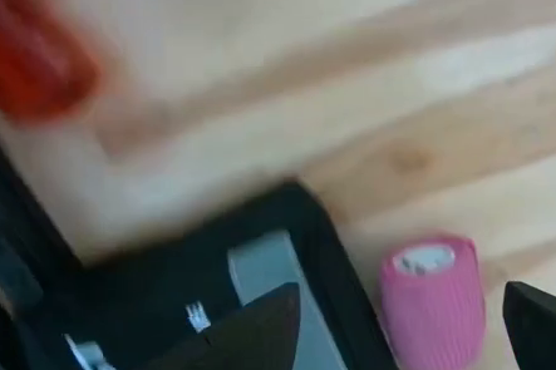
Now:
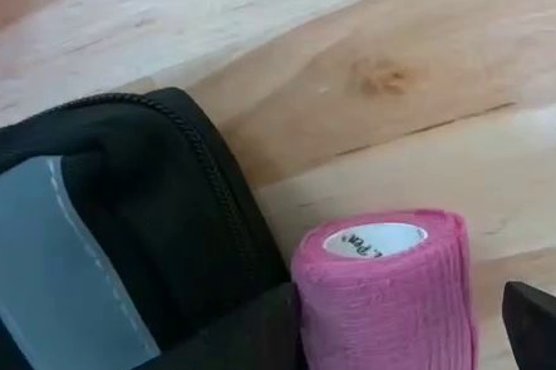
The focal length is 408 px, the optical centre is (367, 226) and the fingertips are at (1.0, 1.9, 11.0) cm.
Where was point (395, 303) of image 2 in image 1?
[441, 297]
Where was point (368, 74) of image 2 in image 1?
[404, 159]
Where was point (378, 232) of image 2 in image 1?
[424, 251]
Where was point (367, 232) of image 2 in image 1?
[417, 252]
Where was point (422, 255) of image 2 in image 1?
[454, 268]
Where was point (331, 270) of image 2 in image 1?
[405, 281]
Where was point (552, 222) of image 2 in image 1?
[517, 234]
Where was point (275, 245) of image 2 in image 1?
[351, 264]
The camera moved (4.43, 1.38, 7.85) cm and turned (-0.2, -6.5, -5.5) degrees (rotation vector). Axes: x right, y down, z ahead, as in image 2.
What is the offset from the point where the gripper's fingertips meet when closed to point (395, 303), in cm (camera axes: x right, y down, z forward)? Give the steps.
Same point in image 1: (441, 297)
Lens distortion: small
Without the rotation = (441, 297) rotated by (0.2, 6.5, 5.5) degrees = (483, 307)
Shift in x = 483 - 395 = 88 px
Pixels from centre = 483 - 367 = 116 px
Depth = (focal length * move right - pixels from centre * move ahead) / shift = (408 * 4.43 - 116 * 7.85) / 88 = (1807.44 - 910.6) / 88 = 896.84 / 88 = 10.2 cm
Right of the camera = (x - centre x) * depth / focal length = (395 - 367) * 10.2 / 408 = 0.7 cm
Down from the camera = (y - centre y) * depth / focal length = (303 - 226) * 10.2 / 408 = 1.9 cm
Offset = (right, down, depth) - fingertips = (0.7, 1.9, 10.2) - (1.0, 1.9, 11.0) = (-0.3, 0.0, -0.8) cm
Between the fingers? yes
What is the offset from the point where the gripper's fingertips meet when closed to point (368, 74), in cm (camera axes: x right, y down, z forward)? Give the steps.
Same point in image 1: (404, 159)
Lens distortion: small
Without the rotation = (404, 159) rotated by (0.2, 6.5, 5.5) degrees = (458, 163)
Shift in x = 458 - 368 = 90 px
Pixels from centre = 458 - 367 = 91 px
Depth = (focal length * move right - pixels from centre * move ahead) / shift = (408 * 4.43 - 91 * 7.85) / 90 = (1807.44 - 714.35) / 90 = 1093.09 / 90 = 12.1 cm
Right of the camera = (x - centre x) * depth / focal length = (368 - 367) * 12.1 / 408 = 0.0 cm
Down from the camera = (y - centre y) * depth / focal length = (74 - 226) * 12.1 / 408 = -4.5 cm
Offset = (right, down, depth) - fingertips = (0.0, -4.5, 12.1) - (1.0, 1.9, 11.0) = (-1.0, -6.4, 1.1) cm
Between the fingers? no
